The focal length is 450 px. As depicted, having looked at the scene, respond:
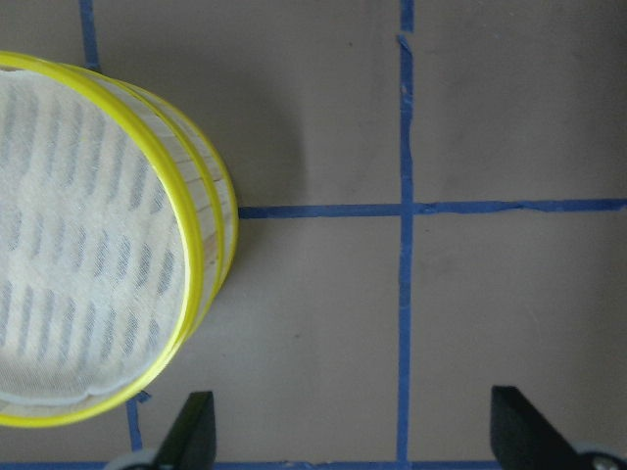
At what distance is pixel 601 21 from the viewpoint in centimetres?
33.6

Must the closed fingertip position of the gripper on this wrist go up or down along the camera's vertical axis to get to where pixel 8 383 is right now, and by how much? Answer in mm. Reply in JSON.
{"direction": "down", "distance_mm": 40}

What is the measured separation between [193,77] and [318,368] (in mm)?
262

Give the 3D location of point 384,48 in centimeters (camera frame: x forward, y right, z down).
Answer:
(34.2, 4.9, -13.9)

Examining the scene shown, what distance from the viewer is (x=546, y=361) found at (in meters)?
0.392

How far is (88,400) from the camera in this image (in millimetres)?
284

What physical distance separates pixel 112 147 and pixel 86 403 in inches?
6.29

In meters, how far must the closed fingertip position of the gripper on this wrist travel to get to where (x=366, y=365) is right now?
0.245

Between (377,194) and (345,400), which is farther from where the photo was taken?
(345,400)

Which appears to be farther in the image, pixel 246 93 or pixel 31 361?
pixel 246 93

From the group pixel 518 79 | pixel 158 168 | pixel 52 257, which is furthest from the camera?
pixel 518 79

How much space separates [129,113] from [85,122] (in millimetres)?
53

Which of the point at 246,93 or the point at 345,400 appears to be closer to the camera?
the point at 246,93

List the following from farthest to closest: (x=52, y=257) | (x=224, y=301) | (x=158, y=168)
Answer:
(x=224, y=301) > (x=52, y=257) > (x=158, y=168)

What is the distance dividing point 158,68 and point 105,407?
0.244m

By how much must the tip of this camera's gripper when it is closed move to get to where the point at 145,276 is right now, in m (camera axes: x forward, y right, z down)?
(0.131, -0.122, -0.031)

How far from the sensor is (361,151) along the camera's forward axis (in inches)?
14.08

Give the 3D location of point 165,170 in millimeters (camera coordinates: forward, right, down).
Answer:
(242, -83, -33)

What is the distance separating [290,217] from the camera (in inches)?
14.56

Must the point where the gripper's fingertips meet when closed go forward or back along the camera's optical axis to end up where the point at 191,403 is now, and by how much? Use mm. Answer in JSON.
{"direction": "back", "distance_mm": 26}

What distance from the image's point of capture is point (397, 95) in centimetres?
34.9

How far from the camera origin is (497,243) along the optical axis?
37.1cm

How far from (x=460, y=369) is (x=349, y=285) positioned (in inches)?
4.90

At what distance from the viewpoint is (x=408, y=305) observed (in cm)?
38.4

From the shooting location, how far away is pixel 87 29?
342 mm

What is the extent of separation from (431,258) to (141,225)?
0.225m

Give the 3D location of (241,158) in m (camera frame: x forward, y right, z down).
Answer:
(0.360, -0.062, -0.059)
